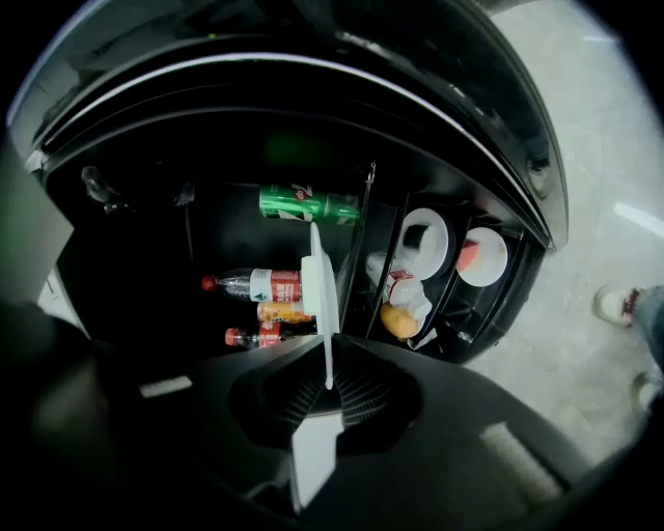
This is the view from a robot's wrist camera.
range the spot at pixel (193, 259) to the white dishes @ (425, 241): 54.1cm
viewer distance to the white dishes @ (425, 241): 27.9cm
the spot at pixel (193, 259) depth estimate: 32.4cm
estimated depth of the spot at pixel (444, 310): 44.4cm
